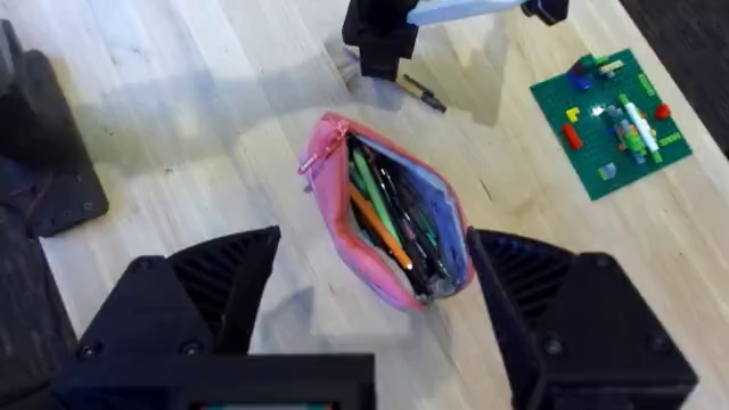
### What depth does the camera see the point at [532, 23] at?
0.552 metres

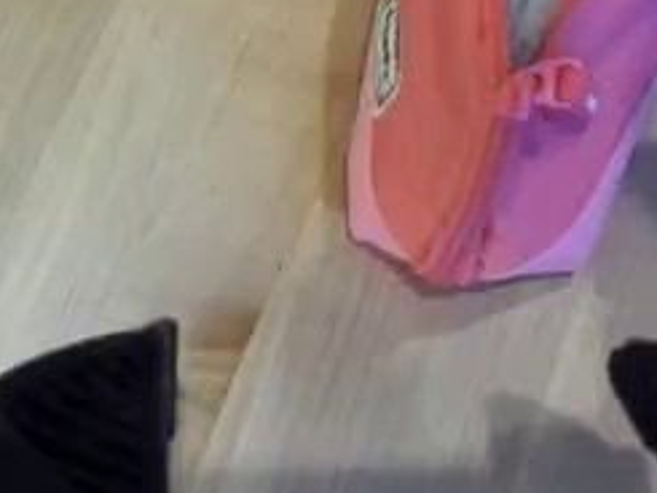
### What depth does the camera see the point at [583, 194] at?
0.297 metres

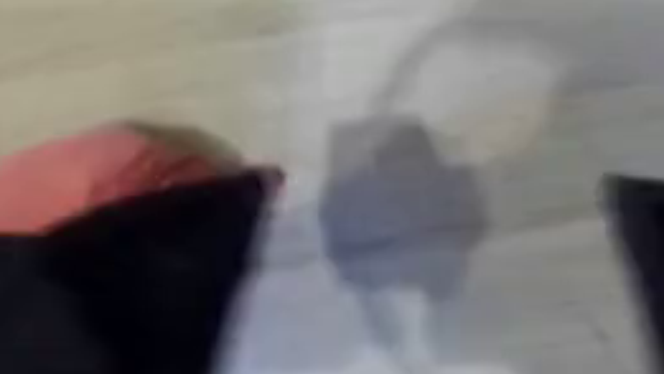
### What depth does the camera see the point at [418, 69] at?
0.349 metres

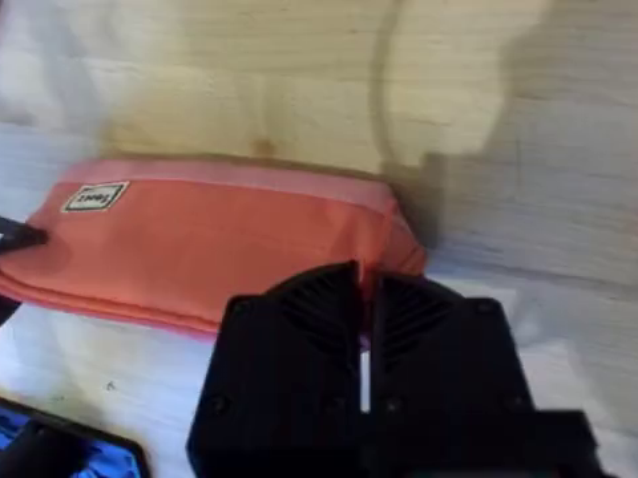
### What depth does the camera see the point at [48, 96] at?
0.309 metres

